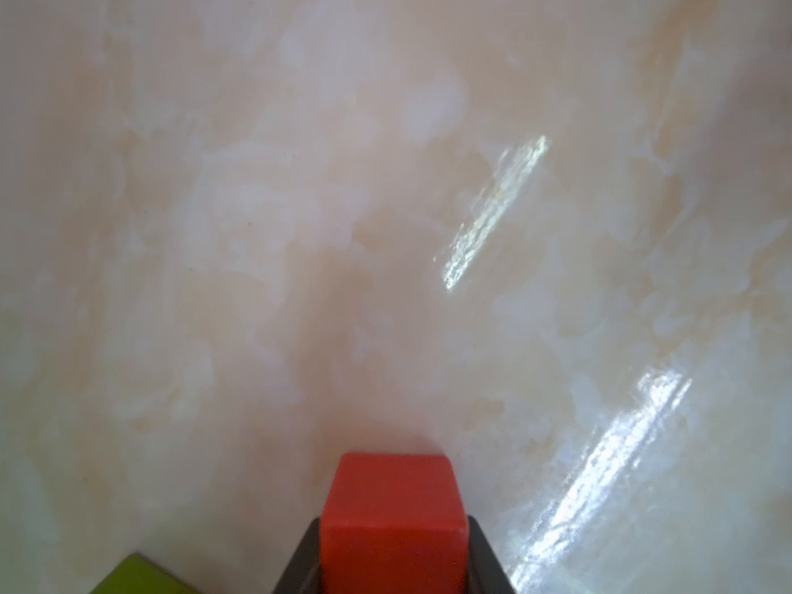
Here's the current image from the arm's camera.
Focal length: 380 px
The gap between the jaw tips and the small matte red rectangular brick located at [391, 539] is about 2.4 cm.
